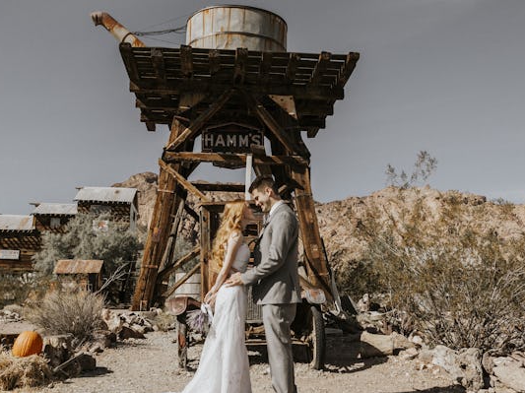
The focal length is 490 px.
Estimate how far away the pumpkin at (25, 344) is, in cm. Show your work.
Opposite edges: (12, 345), (43, 345)
Real size ~ 36.5 cm
Apparent size = 43 - 12 = 31 px
Distance = focal length * real size / apparent size = 490 * 36.5 / 31 = 576.9 cm
